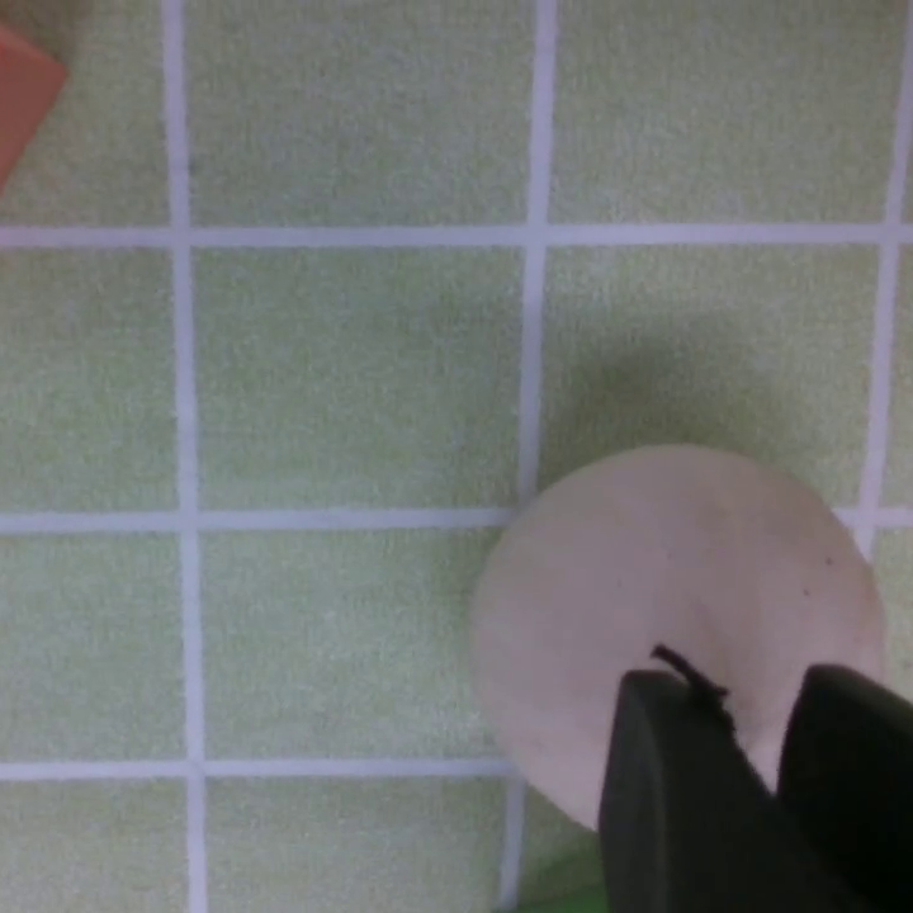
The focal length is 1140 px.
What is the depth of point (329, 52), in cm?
14.7
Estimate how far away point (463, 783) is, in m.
0.17
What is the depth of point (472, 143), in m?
0.15
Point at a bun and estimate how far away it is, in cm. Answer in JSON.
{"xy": [671, 569], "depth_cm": 12.9}
